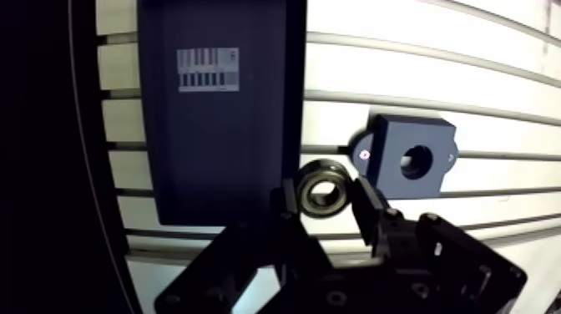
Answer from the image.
Tell me which is smaller in real life, the white barcode label at (206, 69) or the dark blue square block at (389, 163). Return JSON.
=> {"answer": "white barcode label"}
Using the black flat rectangular tray at (218, 125) as the origin, is the white barcode label at (206, 69) up or down along the image's vertical axis? Return JSON.
=> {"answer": "up"}
Toward the white barcode label at (206, 69) in the image: is the dark blue square block at (389, 163) moved up or down? Return JSON.
=> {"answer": "up"}
Horizontally, relative to the white barcode label at (206, 69), is the dark blue square block at (389, 163) left or right in the picture? Return JSON.
=> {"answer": "right"}
